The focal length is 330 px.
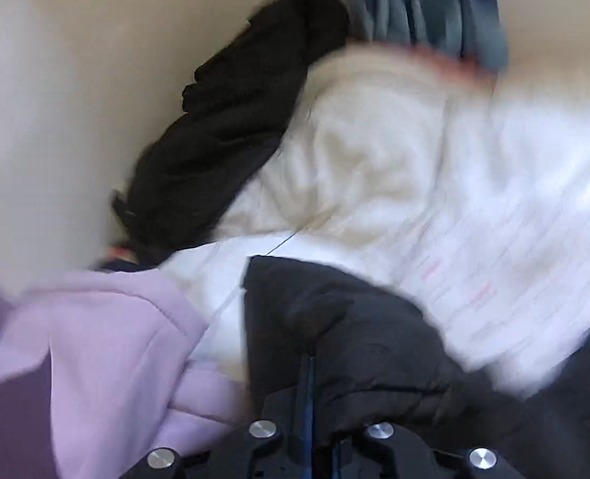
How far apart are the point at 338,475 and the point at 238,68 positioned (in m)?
0.517

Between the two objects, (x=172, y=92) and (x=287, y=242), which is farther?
(x=172, y=92)

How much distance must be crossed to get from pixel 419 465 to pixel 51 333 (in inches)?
5.77

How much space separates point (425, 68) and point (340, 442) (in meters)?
0.595

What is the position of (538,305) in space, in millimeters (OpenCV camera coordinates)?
(220, 52, 235)

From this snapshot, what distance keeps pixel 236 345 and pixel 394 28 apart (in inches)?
24.61

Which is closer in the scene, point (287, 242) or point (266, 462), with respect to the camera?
point (266, 462)

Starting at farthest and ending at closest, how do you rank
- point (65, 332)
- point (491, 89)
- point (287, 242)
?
point (491, 89)
point (287, 242)
point (65, 332)

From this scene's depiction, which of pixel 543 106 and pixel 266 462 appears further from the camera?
pixel 543 106

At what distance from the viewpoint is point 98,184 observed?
0.399m

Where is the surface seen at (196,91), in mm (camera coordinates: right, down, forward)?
(-149, -225, 445)

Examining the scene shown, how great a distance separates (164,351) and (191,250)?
207mm

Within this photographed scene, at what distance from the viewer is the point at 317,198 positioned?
37.3 cm

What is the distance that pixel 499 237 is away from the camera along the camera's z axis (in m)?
0.309

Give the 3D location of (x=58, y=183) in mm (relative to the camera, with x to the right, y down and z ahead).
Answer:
(-301, -83, 339)

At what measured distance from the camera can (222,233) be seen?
355mm

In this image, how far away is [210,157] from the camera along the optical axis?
0.363 metres

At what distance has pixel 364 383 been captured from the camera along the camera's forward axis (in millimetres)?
95

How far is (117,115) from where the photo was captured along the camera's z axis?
43.1 cm

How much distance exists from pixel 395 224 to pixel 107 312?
0.971 ft

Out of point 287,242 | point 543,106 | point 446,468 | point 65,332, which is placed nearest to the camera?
point 446,468

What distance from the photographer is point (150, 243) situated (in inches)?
14.06

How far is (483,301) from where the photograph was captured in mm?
260
